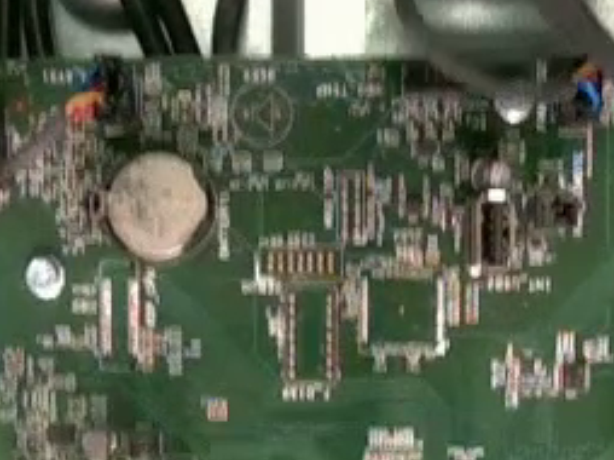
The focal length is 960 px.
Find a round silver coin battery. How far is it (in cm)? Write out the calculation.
Pixel: (158, 204)
Endpoints: (119, 168), (194, 243)
Size in the image = sqrt((194 - 119)^2 + (243 - 168)^2) = 106 px
Physical size: about 2.1 cm
Distance from the camera = focal length * physical size / size in the image = 960 * 2.1 / 106 = 19.0 cm
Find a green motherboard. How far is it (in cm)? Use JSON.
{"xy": [400, 311], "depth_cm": 19.2}
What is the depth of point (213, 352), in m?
0.19
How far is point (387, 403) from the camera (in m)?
0.19
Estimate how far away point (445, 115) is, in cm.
19.1
